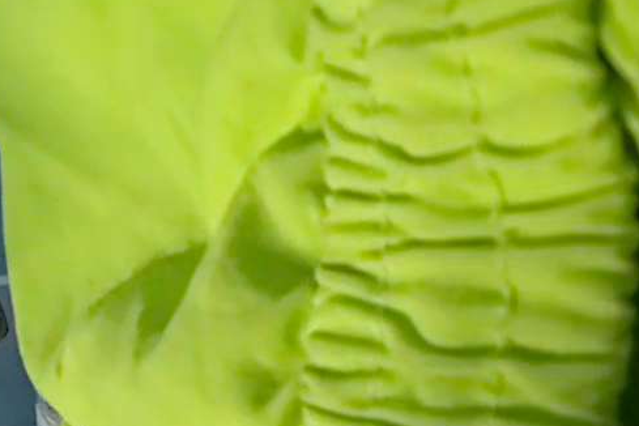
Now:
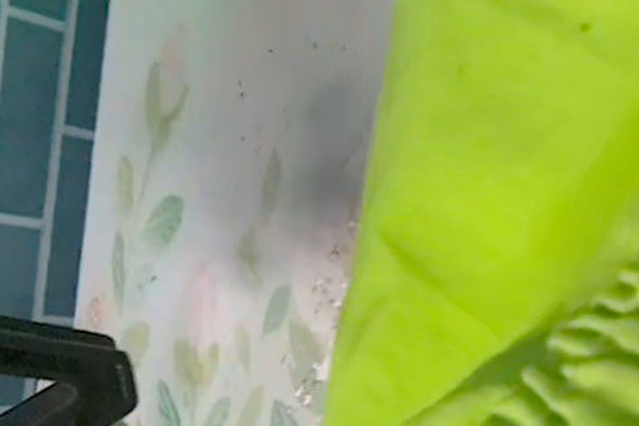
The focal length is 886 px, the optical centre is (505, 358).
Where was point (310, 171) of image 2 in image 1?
hidden
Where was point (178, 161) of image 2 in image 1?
hidden
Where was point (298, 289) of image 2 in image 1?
hidden
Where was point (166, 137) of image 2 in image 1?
hidden
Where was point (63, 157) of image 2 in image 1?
hidden
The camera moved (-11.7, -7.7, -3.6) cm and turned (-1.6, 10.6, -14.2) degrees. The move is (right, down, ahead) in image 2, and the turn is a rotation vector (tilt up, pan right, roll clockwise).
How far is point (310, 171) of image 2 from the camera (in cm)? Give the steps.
Same point in image 1: hidden, so can't triangulate
Depth by eye ~ 37.4 cm
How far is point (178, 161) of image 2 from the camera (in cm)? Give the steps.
Same point in image 1: hidden, so can't triangulate
Depth by eye ~ 47.6 cm
